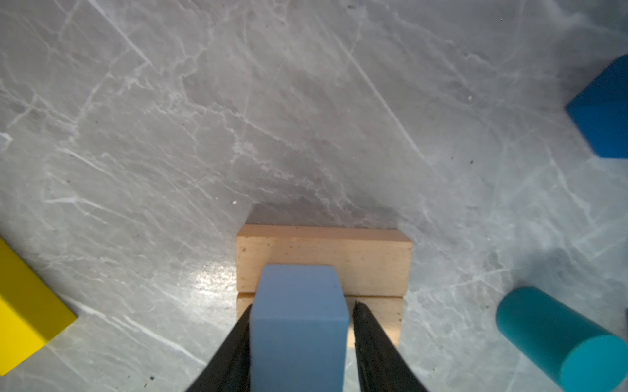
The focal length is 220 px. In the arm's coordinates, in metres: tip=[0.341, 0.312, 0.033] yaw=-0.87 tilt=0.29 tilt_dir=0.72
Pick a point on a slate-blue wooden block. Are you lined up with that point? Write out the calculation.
Slate-blue wooden block: at (298, 326)
Spot straight below the gripper: (304, 315)
Gap right in the picture ≈ -0.001 m
Gap up in the picture ≈ 0.018 m, after correcting for the viewing angle (in raw pixels, the point is below the landing spot)
Picture right, in the arm's axes = (cos(yaw), sin(yaw)) = (cos(-0.87), sin(-0.87)) = (0.645, -0.764)
Picture up, in the arm's axes = (-sin(yaw), cos(yaw)) = (0.764, 0.645)
Move = gap right · picture right + gap up · picture up = -0.001 · (0.645, -0.764) + 0.018 · (0.764, 0.645) = (0.013, 0.012) m
Target = tip + move = (0.341, 0.312) + (0.013, 0.012) = (0.354, 0.324) m
Distance to move = √(0.013² + 0.012²) = 0.018 m
Lined up (within 0.02 m)? 0.018 < 0.02, so yes
